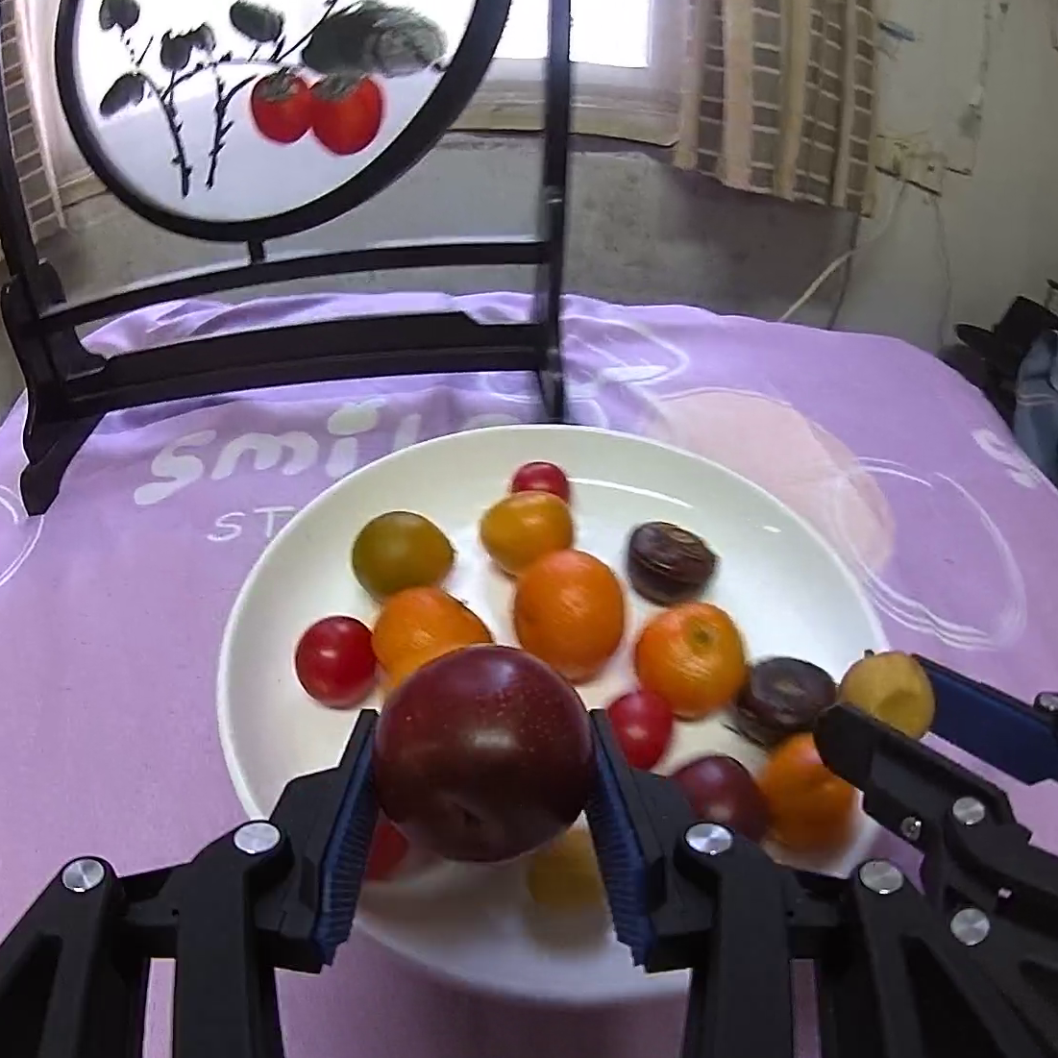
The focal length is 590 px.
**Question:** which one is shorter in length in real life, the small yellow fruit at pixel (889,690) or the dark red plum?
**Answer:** the small yellow fruit

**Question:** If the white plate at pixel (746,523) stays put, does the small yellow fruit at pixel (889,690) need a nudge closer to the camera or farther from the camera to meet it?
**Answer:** farther

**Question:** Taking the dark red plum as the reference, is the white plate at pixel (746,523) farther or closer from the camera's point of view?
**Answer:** farther

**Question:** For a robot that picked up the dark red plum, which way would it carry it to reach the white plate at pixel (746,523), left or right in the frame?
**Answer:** right

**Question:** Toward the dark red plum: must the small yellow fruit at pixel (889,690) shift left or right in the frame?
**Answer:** left

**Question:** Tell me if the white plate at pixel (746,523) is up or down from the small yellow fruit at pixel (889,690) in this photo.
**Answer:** up

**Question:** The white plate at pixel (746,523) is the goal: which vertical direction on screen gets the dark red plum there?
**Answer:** up

